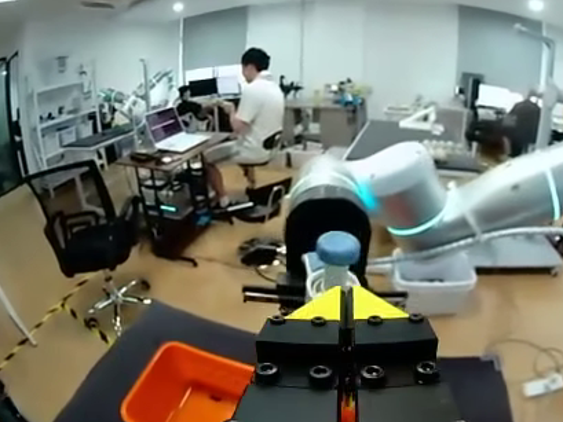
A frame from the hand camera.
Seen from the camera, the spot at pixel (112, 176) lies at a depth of 3.73 m.
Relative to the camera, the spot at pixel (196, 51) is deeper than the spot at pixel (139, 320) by 4.68 m.
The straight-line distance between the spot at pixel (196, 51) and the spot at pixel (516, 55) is 6.10 m.
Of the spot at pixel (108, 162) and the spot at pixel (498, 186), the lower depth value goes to the spot at pixel (498, 186).
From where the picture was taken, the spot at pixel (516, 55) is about 3.15 m away.
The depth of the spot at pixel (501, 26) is 3.04 m.
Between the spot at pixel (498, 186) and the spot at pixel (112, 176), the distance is 4.42 m.
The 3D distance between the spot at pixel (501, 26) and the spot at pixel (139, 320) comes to 5.57 m.
